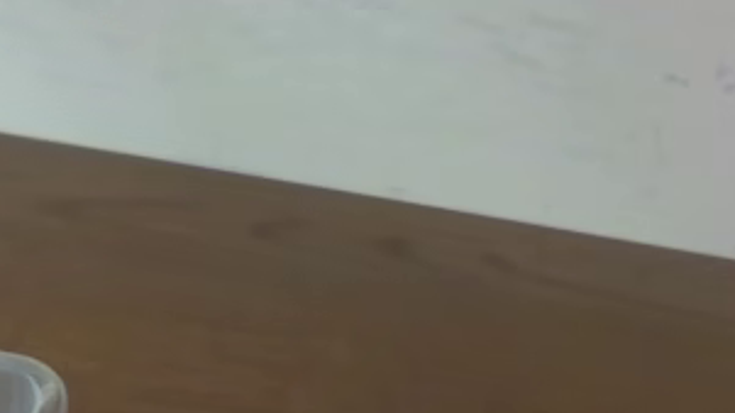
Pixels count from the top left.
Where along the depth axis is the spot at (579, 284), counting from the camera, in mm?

567

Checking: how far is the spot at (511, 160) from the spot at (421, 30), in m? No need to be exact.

0.12

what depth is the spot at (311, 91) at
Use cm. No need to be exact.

58

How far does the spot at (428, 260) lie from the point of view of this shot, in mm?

553

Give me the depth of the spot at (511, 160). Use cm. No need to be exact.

61

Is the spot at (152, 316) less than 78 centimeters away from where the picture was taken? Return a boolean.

True

